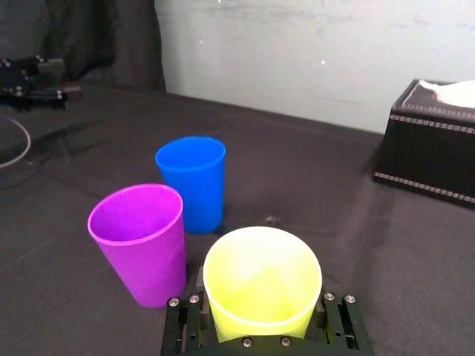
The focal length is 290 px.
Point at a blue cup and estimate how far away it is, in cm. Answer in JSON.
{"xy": [191, 181], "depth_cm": 24.8}
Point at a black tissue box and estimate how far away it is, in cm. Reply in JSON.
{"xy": [434, 142], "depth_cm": 29.8}
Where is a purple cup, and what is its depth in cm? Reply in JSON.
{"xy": [142, 240], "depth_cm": 17.6}
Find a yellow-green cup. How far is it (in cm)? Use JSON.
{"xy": [262, 281], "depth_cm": 17.9}
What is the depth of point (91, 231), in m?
0.184
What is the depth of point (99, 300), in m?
0.238
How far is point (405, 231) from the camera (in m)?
0.288
